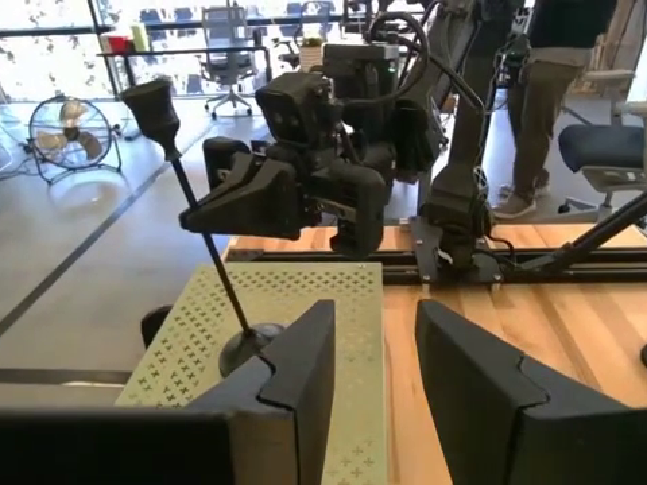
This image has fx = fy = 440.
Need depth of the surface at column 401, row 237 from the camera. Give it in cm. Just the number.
82.1

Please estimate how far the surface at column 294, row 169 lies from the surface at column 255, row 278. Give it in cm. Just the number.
21.5

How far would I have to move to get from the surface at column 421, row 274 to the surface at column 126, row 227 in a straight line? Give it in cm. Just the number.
247.8

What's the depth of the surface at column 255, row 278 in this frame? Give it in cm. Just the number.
50.7

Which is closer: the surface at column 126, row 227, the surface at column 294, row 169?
surface at column 294, row 169

